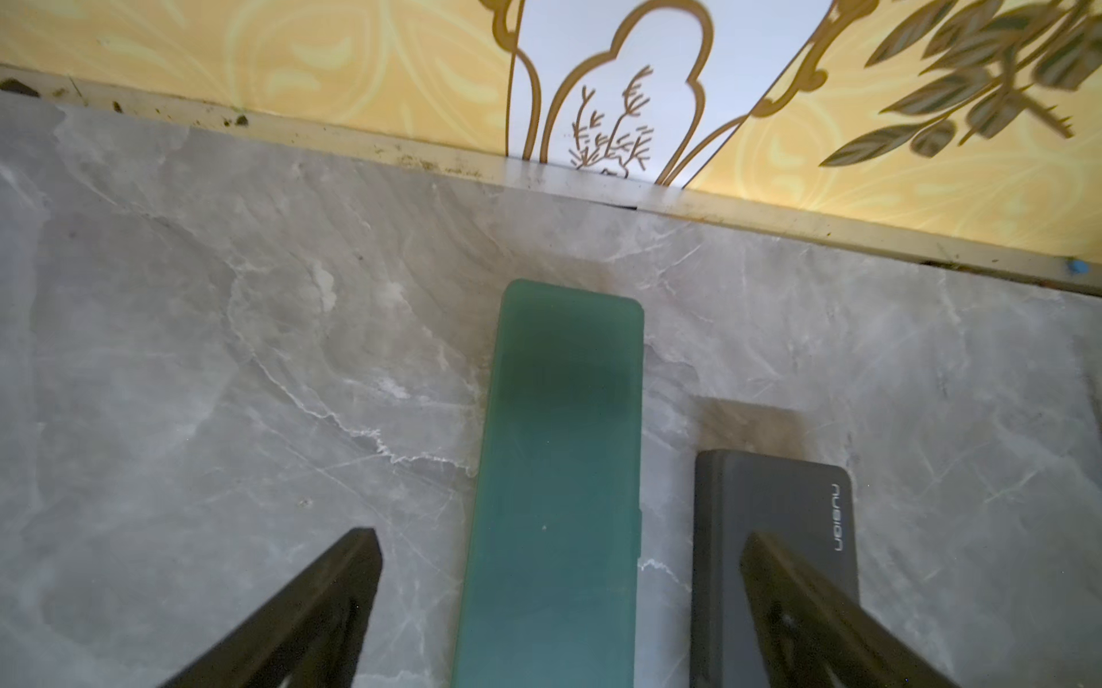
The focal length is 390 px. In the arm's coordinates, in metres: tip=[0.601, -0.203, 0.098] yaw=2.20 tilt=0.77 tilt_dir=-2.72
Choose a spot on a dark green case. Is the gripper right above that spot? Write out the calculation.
Dark green case: pixel (553, 552)
Going straight down, the gripper lands at: (524, 512)
Offset right in the image ≈ 0.012 m
Offset up in the image ≈ -0.014 m
Image right, in the arm's axes = (cos(yaw), sin(yaw)) = (cos(2.20), sin(2.20)) = (-0.589, 0.808)
Image up, in the arm's axes = (-sin(yaw), cos(yaw)) = (-0.808, -0.589)
Move = offset right × image right + offset up × image up = 0.012 × (-0.589, 0.808) + (-0.014) × (-0.808, -0.589) = (0.004, 0.018) m
New position = tip + move = (0.601, -0.203) + (0.004, 0.018) = (0.605, -0.185) m
Length of the move = √(0.004² + 0.018²) = 0.018 m
Lined up (within 0.02 m)? 0.018 < 0.02, so yes
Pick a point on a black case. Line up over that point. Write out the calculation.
Black case: pixel (790, 497)
Going straight down, the gripper lands at: (524, 512)
Offset right in the image ≈ 0.123 m
Offset up in the image ≈ 0.002 m
Image right, in the arm's axes = (cos(yaw), sin(yaw)) = (cos(2.20), sin(2.20)) = (-0.589, 0.808)
Image up, in the arm's axes = (-sin(yaw), cos(yaw)) = (-0.808, -0.589)
Move = offset right × image right + offset up × image up = 0.123 × (-0.589, 0.808) + 0.002 × (-0.808, -0.589) = (-0.074, 0.098) m
New position = tip + move = (0.601, -0.203) + (-0.074, 0.098) = (0.527, -0.105) m
Length of the move = √((-0.074)² + 0.098²) = 0.123 m
Lined up already (within 0.02 m)? 0.123 ≥ 0.02, so no
